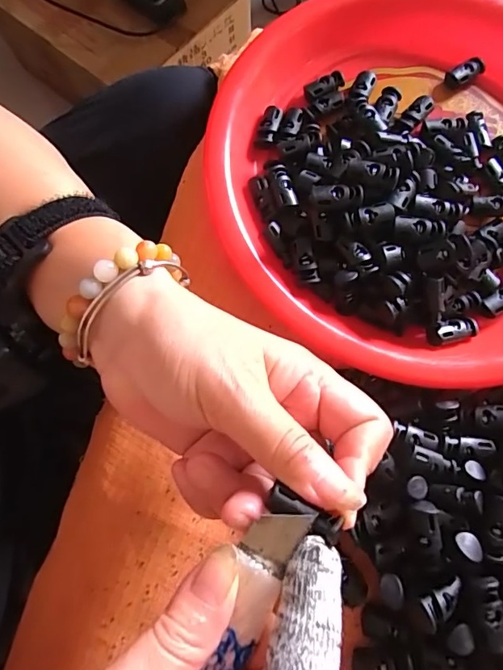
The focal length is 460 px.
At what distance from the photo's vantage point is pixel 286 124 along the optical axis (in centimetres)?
27.1

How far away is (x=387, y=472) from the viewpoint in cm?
23.0

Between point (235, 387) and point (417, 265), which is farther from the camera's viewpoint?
point (417, 265)

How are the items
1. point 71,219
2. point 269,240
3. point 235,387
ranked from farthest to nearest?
point 269,240 → point 71,219 → point 235,387

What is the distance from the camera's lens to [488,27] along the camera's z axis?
27.3 cm

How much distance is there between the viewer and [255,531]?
172 mm

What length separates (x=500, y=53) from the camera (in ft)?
0.91

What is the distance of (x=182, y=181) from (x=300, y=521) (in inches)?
8.34

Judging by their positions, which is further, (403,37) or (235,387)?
(403,37)

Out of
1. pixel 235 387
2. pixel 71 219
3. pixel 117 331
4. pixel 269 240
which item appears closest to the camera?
pixel 235 387

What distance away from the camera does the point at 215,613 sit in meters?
0.17

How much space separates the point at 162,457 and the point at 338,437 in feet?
0.34

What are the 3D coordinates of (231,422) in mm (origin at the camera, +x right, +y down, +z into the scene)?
(-7, 30, 173)

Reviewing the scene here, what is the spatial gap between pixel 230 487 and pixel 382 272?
13.1cm

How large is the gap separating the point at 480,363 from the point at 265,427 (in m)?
0.14

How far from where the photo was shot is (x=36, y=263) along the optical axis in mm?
218

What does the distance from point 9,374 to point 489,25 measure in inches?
14.05

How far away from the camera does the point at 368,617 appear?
24.3cm

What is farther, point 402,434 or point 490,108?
point 490,108

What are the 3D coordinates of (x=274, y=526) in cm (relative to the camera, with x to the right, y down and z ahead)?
(0.9, 6.3, 16.9)

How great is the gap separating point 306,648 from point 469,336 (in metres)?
0.17

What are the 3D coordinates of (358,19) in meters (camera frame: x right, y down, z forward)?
(0.072, -0.214, 0.278)

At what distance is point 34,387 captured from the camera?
0.802 feet
